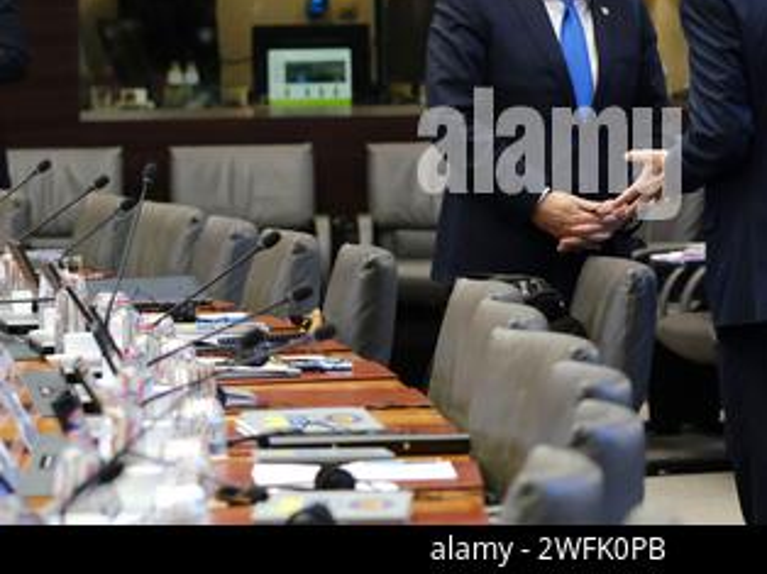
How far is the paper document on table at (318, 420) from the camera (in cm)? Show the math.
Edge pixels: (234, 422), (378, 418)
Actual size across the line of sight ≈ 25.4 cm
Apparent size = √((378 − 234)² + (422 − 418)²) = 144 px
Focal length ≈ 3600 px
Distance from the camera = focal length × actual size ÷ apparent size = 3600 × 25.4 ÷ 144 = 635.0 cm
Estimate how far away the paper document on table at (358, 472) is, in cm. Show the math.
Edge pixels: (251, 476), (456, 469)
Actual size across the line of sight ≈ 31.8 cm
Apparent size = √((456 − 251)² + (476 − 469)²) = 205 px
Distance from the camera = focal length × actual size ÷ apparent size = 3600 × 31.8 ÷ 205 = 558.4 cm
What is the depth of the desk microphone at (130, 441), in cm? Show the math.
Edge pixels: (199, 373), (57, 520)
Actual size across the line of sight ≈ 28.5 cm
Apparent size = √((199 − 57)² + (520 − 373)²) = 204 px
Distance from the camera = focal length × actual size ÷ apparent size = 3600 × 28.5 ÷ 204 = 502.9 cm
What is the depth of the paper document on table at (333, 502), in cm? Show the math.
Edge pixels: (252, 507), (412, 506)
Actual size across the line of sight ≈ 22.2 cm
Apparent size = √((412 − 252)² + (507 − 506)²) = 160 px
Distance from the camera = focal length × actual size ÷ apparent size = 3600 × 22.2 ÷ 160 = 499.5 cm
